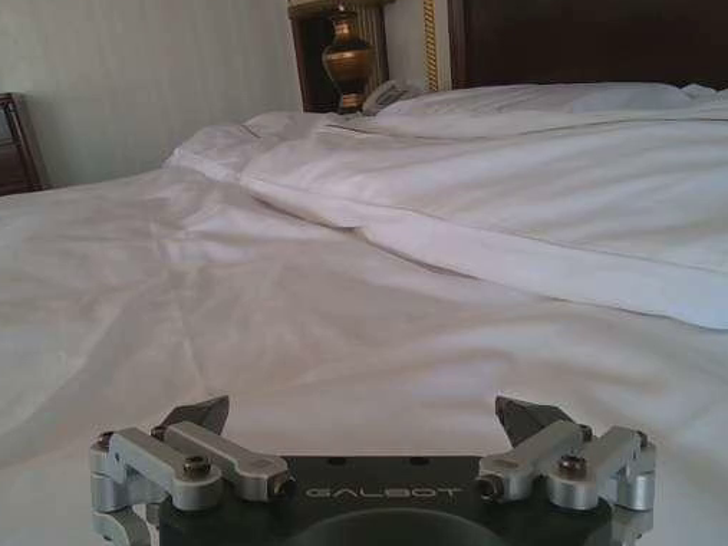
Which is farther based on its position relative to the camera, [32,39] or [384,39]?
[32,39]

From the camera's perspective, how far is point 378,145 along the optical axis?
732mm

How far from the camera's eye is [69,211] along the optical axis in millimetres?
944

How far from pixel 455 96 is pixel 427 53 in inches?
28.16

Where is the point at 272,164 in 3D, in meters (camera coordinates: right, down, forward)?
(-0.150, -0.176, 0.911)

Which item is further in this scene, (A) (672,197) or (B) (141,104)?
(B) (141,104)

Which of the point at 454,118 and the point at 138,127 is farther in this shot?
the point at 138,127

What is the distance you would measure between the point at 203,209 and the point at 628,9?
43.20 inches

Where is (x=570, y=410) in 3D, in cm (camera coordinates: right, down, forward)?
(10.8, 7.2, 30.0)

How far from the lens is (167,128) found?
10.500 ft

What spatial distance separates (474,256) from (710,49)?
1024 millimetres

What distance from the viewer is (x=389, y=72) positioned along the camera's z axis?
243.7 centimetres

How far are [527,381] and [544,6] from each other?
147.7cm

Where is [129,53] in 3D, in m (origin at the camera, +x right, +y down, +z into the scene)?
(-1.282, -1.200, 3.019)

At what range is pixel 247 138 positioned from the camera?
1.377m

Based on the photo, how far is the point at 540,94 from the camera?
4.308ft

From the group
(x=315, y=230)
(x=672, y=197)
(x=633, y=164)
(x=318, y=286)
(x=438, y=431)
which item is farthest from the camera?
(x=315, y=230)

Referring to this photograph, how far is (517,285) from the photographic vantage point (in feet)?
1.506

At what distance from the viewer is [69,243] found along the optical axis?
73.4 centimetres

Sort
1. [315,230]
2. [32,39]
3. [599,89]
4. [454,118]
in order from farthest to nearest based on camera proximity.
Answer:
[32,39]
[599,89]
[454,118]
[315,230]

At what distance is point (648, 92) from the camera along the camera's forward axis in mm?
1185

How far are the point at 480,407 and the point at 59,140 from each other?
326.6 cm

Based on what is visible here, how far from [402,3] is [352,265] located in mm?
1951
